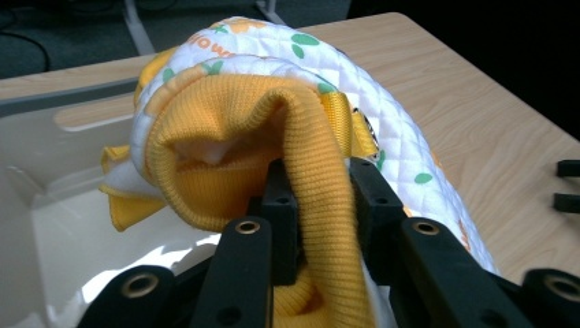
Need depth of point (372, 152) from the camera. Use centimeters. About 12.0 centimeters
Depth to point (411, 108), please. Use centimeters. About 42.6 centimeters
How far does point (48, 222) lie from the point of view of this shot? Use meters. About 0.240 meters
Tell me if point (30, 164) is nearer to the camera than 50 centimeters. Yes
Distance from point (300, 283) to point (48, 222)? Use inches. About 10.0 inches
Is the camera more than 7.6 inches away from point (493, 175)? Yes
